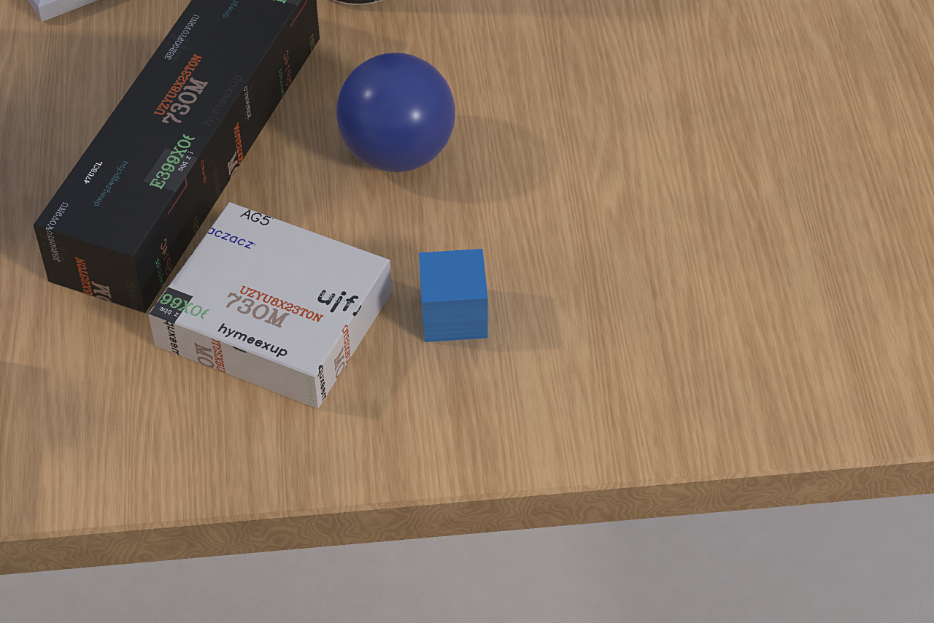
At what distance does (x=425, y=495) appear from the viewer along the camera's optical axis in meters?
0.862

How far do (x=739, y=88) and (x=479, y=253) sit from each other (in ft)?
0.614

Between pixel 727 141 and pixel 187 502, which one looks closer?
pixel 187 502

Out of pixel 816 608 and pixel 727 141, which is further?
pixel 816 608

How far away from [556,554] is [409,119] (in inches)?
42.11

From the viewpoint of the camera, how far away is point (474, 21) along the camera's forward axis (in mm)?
1043

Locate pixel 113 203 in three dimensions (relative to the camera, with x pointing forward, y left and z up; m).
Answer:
(0.911, 0.159, 0.048)

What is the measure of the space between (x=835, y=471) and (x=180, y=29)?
37.8 centimetres

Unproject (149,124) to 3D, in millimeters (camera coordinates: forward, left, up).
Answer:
(942, 148, 87)

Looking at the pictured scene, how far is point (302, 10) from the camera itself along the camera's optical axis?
1.000 m

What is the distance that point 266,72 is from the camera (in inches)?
38.54

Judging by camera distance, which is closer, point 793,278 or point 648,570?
point 793,278

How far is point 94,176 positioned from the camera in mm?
921

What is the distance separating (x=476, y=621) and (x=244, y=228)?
3.416ft

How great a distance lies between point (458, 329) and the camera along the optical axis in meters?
0.908

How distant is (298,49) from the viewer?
101.0 cm

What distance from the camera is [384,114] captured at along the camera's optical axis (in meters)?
0.936
